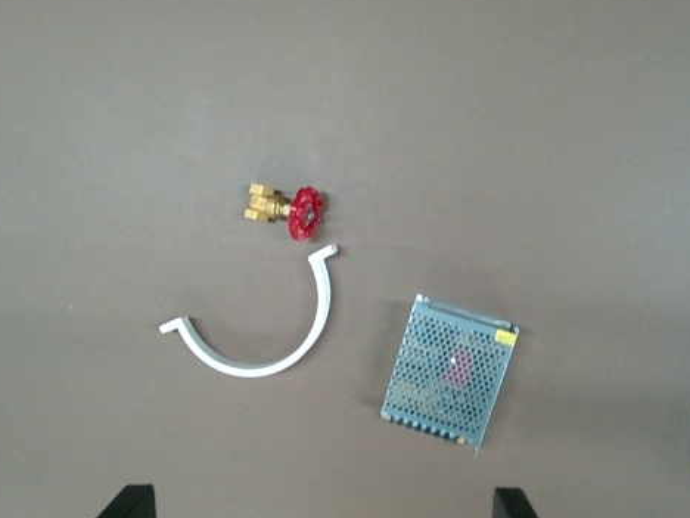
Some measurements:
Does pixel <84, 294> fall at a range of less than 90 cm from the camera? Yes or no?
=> Yes.
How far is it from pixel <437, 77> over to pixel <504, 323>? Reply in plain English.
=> Roughly 24.5 cm.
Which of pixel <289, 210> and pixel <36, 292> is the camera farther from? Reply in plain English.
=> It would be pixel <36, 292>.
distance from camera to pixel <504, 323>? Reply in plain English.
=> Its depth is about 55.0 cm.
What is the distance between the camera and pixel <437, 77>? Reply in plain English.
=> About 55.4 cm.
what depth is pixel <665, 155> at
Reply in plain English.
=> About 52.6 cm from the camera.
